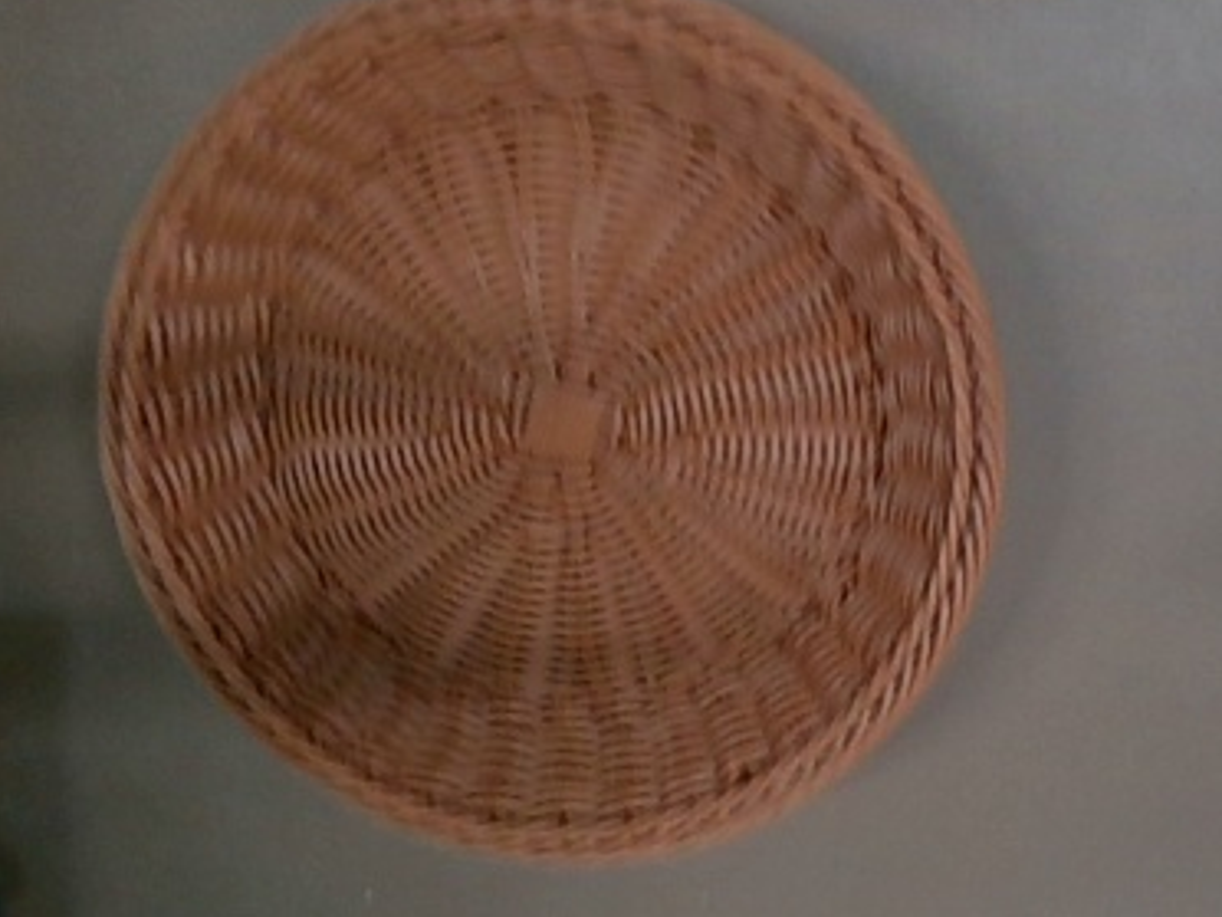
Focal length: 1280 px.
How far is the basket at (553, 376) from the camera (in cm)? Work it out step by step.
True span ~ 29.2 cm
Edges: (103, 412), (1000, 412)
Span in the image = 1000 - 103 = 897 px
Depth = focal length * true span / span in the image = 1280 * 29.2 / 897 = 41.7 cm
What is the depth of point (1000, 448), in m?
0.408
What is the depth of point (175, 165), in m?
0.397
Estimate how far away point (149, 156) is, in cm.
45.0
